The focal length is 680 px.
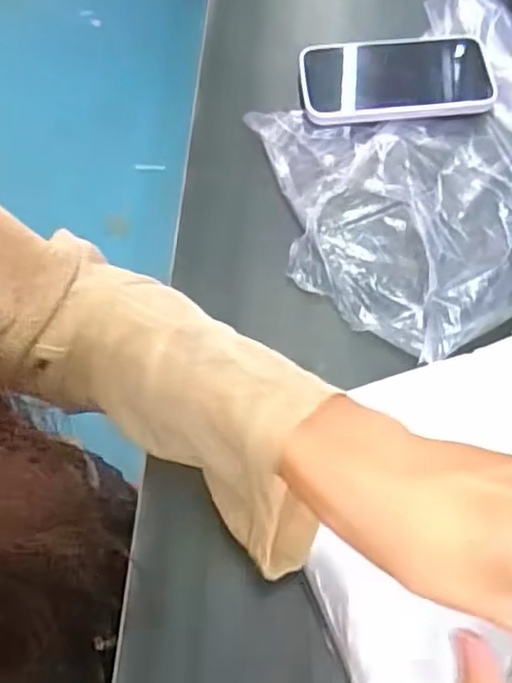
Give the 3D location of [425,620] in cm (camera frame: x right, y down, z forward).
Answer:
(9.1, 14.9, 35.4)

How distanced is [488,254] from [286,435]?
0.845 ft

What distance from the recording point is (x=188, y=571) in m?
0.415

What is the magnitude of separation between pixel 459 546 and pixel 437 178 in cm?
35.4

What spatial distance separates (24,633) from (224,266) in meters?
0.326

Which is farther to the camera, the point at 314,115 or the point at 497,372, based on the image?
the point at 314,115

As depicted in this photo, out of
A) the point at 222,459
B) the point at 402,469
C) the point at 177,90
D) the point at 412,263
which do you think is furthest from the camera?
the point at 177,90

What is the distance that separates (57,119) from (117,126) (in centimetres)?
18.2

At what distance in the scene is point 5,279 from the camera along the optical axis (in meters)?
0.328

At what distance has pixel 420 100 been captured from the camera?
0.519 m

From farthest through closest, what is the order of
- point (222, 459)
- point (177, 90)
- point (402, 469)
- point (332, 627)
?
point (177, 90), point (332, 627), point (222, 459), point (402, 469)

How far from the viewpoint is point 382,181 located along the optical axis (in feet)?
1.657

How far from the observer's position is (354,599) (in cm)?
37.0

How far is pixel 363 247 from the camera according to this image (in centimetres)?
49.1

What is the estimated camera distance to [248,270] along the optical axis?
21.61 inches

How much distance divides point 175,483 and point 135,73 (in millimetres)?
1552

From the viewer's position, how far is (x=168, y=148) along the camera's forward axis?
181.7 cm

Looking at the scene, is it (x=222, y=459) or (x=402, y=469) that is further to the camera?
(x=222, y=459)

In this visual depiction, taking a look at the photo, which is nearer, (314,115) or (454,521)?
(454,521)

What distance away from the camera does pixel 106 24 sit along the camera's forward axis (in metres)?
1.659

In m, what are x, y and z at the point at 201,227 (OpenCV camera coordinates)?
(-0.042, -0.089, 0.545)

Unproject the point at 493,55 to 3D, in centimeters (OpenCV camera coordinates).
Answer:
(19.4, -23.1, 54.5)

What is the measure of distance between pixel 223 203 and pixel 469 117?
0.205 m
